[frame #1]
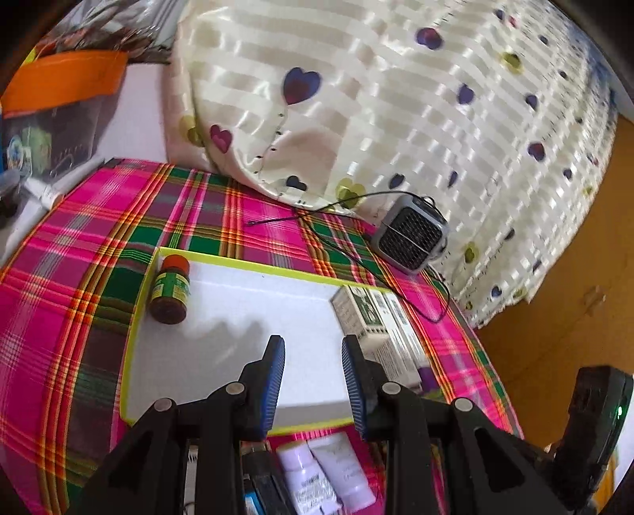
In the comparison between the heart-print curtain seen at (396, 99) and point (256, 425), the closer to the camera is point (256, 425).
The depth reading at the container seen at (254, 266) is 22.9 centimeters.
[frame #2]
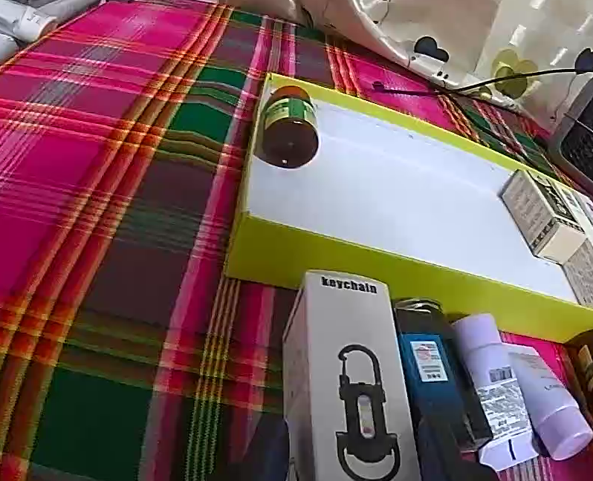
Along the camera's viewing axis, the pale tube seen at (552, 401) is 16.8 centimeters out.
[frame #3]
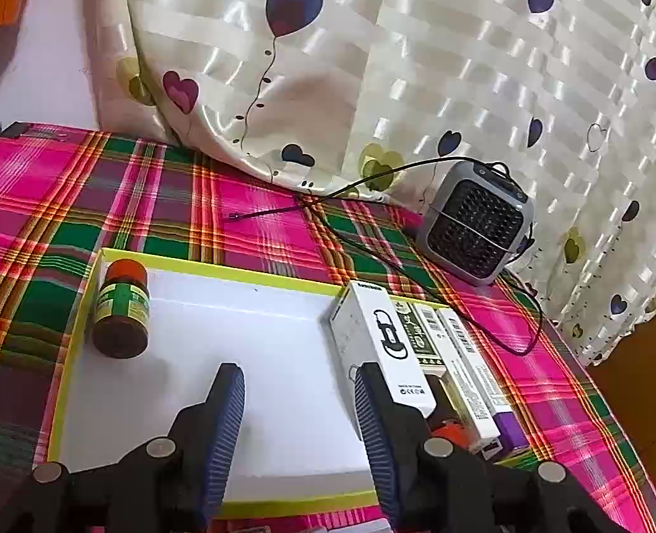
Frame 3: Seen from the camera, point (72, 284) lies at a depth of 21.6 centimeters.
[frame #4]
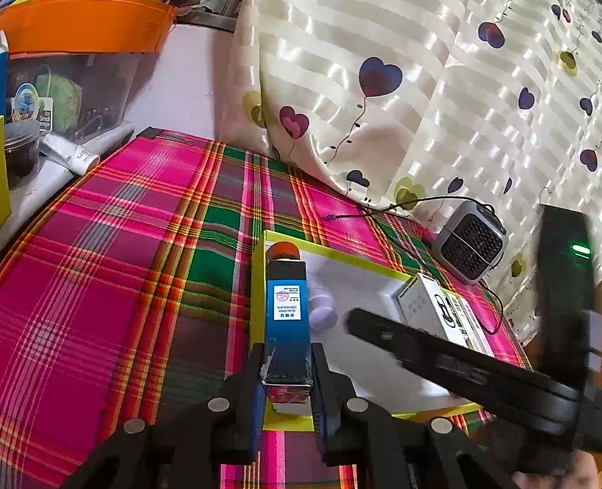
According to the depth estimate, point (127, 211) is 21.9 centimeters from the camera.
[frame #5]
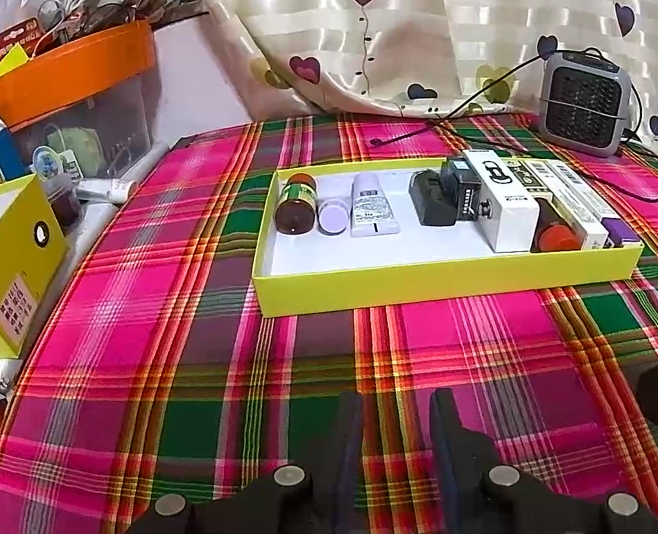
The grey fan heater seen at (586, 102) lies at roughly 39.1 centimeters from the camera.
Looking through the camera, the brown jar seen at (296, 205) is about 30.3 centimeters away.
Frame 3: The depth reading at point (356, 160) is 52.5 centimeters.
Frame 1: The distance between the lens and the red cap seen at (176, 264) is 18.4 centimeters.
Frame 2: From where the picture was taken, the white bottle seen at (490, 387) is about 16.9 centimeters away.
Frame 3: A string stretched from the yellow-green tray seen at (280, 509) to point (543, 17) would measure 61.0 centimeters.
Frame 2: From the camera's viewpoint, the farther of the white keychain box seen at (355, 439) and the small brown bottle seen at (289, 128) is the small brown bottle.
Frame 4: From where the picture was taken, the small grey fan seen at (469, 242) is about 42.4 centimeters away.
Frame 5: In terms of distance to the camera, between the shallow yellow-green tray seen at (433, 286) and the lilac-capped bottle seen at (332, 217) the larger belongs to the lilac-capped bottle.
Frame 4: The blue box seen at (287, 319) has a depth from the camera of 9.9 centimeters.
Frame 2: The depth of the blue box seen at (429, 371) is 13.8 centimeters.
